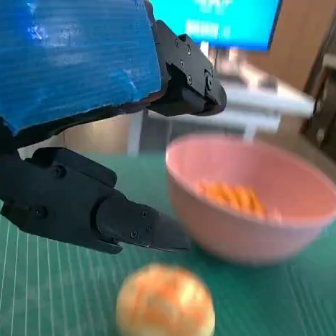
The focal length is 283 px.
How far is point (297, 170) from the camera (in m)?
0.367
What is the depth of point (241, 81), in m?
1.121
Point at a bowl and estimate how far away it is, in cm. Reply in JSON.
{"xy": [255, 230], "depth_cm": 24.5}
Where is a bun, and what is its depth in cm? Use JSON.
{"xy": [165, 306], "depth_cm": 19.5}
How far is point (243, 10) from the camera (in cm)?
103.1
